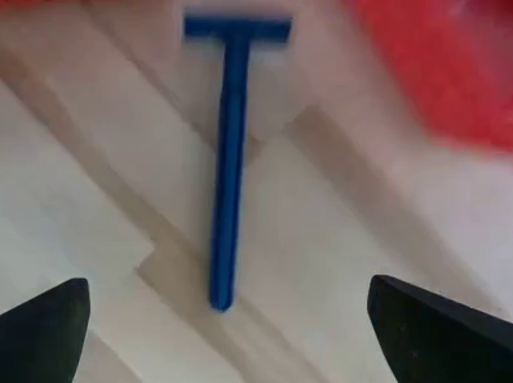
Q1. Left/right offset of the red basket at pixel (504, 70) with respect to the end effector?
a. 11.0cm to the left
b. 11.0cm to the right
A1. b.

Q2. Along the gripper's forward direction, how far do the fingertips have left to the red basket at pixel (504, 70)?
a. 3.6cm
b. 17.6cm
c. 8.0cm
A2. c.

